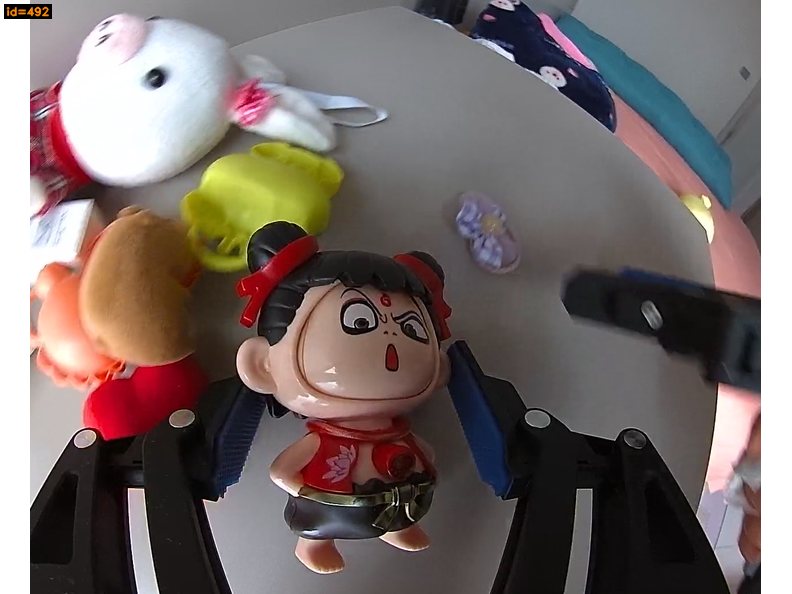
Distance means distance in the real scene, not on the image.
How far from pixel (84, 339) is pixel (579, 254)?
approximately 25cm

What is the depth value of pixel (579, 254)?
approximately 20cm

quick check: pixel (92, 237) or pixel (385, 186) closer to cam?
pixel (92, 237)

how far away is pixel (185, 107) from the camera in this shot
approximately 11cm

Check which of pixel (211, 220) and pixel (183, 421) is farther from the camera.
pixel (211, 220)

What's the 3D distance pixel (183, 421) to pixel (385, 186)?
approximately 15cm

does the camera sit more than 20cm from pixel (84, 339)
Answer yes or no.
no

